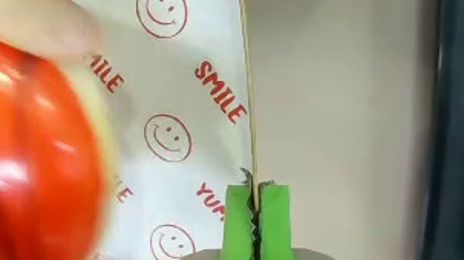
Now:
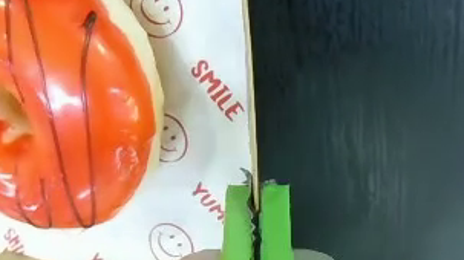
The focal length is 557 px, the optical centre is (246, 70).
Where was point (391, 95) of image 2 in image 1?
out of view
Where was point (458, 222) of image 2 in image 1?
out of view
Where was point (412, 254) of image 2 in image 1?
out of view
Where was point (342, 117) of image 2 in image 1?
out of view
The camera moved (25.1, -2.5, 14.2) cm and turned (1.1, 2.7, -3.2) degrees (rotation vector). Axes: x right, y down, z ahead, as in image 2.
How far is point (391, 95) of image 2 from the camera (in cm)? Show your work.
Match in image 1: out of view, so can't triangulate
Estimated depth ≈ 19.0 cm
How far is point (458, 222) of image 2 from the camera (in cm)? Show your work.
Match in image 1: out of view, so can't triangulate
Estimated depth ≈ 21.3 cm
